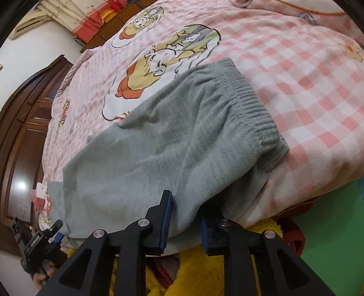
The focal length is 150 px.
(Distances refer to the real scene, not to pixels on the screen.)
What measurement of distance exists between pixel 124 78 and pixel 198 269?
1.391 ft

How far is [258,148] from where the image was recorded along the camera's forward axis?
0.078m

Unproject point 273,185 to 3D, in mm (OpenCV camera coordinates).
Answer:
(66, 26, 89)

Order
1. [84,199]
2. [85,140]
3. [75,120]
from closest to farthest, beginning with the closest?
[84,199] < [85,140] < [75,120]

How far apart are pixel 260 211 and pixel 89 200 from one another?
225 millimetres

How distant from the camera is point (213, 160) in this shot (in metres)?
0.094

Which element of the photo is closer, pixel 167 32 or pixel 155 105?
pixel 155 105

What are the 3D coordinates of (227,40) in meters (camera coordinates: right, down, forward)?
(0.075, -0.184, 0.197)

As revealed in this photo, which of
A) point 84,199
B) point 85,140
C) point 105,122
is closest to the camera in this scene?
point 84,199

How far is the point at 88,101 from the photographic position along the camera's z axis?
0.455m

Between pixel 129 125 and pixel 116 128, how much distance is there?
30 millimetres

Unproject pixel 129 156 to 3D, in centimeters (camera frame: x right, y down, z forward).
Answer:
(-6.3, 1.0, 17.3)

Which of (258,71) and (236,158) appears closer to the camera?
(236,158)

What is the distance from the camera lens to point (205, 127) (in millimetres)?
108

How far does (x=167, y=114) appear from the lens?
15.1 cm

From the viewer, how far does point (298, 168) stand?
8.1 cm

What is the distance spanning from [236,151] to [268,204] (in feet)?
0.170

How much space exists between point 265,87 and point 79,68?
4.126 feet

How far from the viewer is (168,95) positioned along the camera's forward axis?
0.153m

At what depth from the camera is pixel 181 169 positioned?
118mm

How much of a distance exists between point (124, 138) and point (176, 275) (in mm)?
363

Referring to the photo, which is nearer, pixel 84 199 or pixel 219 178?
pixel 219 178

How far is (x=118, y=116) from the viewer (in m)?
0.261
